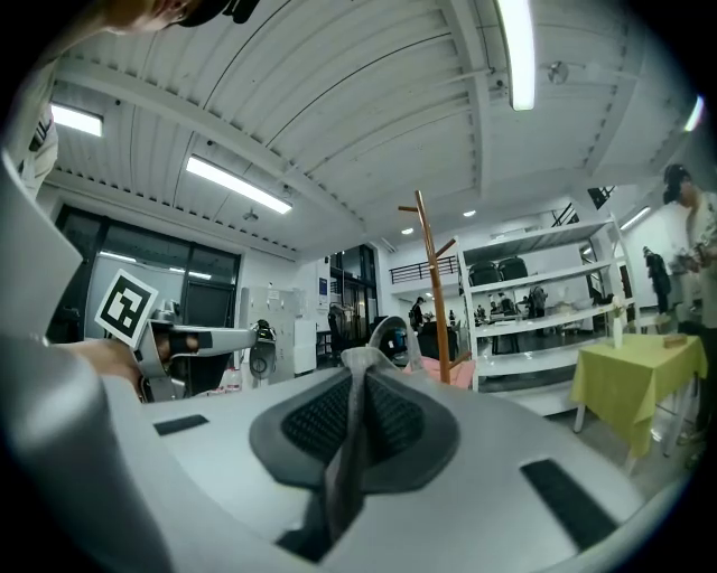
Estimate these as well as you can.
**Measure how far the spot at 234,297 and the spot at 264,298 are from each other. Measure in centimeters. No need to be exact.**
Approximately 71 centimeters.

**Seen from the camera, which is farther off, the spot at 264,298 or the spot at 398,281?**
The spot at 398,281 is the more distant one.

**The spot at 365,149 — depth, in centimeters? No need to be exact.**
138 centimeters.

**the depth at the spot at 335,280, in centimeters? No need to be exact.**
Approximately 462 centimeters.

**Quick check: how far is the spot at 365,149 from the spot at 335,280, in centimeters? No need to be exact.**
Best guess: 353 centimeters.

**Does the spot at 259,309 lie beyond 500 centimeters of the camera?**
no

